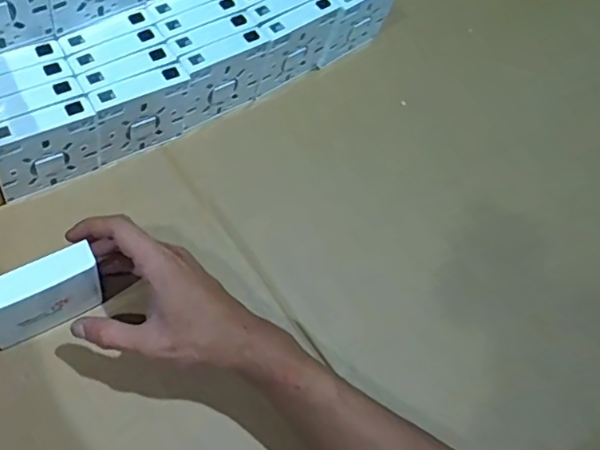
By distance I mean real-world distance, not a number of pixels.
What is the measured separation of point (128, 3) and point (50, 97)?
116 millimetres

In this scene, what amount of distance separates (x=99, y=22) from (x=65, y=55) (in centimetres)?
4.9

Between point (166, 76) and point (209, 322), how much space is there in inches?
8.29

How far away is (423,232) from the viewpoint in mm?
578

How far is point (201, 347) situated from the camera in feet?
1.245

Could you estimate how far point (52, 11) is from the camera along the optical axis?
0.422 metres

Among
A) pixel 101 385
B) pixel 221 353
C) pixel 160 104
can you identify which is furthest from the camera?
pixel 160 104

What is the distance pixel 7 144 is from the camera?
0.398m

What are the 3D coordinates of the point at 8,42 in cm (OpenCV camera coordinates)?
(-23.4, -14.7, 42.2)

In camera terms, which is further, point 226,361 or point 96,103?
point 96,103

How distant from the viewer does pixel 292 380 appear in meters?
0.388

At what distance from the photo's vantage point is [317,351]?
1.582 feet

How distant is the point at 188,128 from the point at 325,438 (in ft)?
0.978

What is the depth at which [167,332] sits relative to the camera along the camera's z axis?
379mm

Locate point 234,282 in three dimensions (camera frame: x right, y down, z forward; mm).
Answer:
(-58, 50, 494)

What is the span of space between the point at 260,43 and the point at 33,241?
0.263 m

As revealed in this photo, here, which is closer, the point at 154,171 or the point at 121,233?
the point at 121,233

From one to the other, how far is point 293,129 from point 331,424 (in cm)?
36.0

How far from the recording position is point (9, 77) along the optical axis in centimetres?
41.7

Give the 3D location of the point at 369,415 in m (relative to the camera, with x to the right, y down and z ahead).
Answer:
(0.043, 0.124, 0.396)

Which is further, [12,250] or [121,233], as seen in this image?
[12,250]

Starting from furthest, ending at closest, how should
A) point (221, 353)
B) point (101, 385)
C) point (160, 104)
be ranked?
1. point (160, 104)
2. point (101, 385)
3. point (221, 353)

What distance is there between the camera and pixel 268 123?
2.126ft
